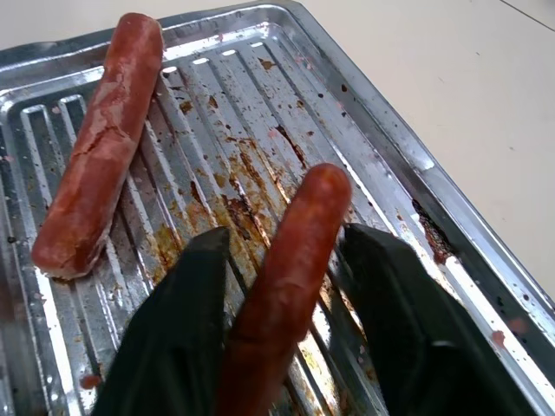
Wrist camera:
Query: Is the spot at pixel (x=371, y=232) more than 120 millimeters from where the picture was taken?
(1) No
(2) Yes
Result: 1
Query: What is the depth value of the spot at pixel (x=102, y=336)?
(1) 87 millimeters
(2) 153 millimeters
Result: 1
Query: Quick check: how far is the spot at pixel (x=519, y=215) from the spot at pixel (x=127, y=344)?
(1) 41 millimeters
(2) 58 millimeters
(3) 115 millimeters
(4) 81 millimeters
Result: 3
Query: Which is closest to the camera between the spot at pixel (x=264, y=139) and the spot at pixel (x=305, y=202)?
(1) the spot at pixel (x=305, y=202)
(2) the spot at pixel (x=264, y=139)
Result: 1
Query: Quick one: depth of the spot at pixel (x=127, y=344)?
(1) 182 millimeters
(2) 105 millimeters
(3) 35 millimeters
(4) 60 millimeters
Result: 4
